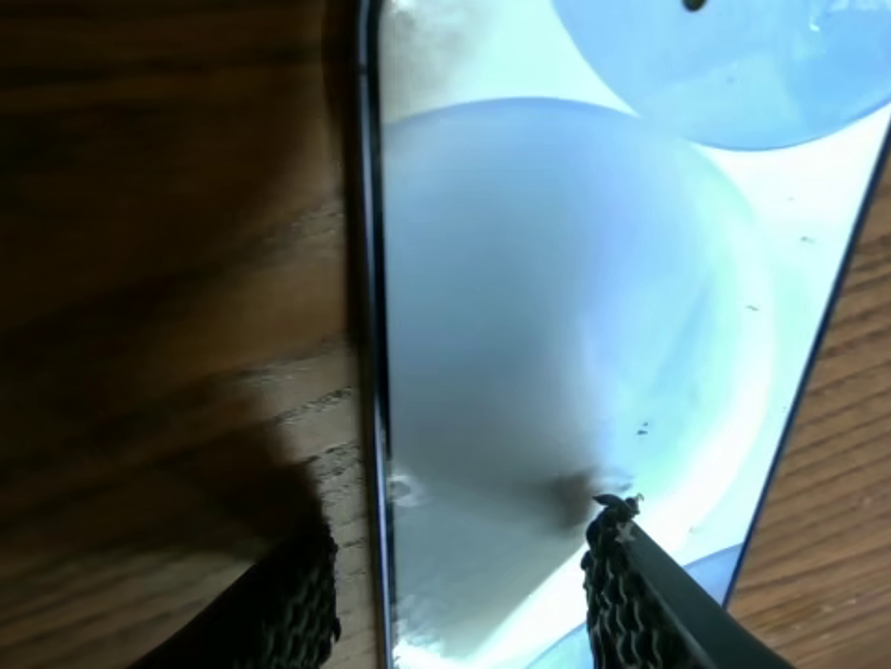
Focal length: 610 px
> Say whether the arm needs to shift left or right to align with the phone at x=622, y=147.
Right.
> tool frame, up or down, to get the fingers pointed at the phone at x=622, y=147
Up.
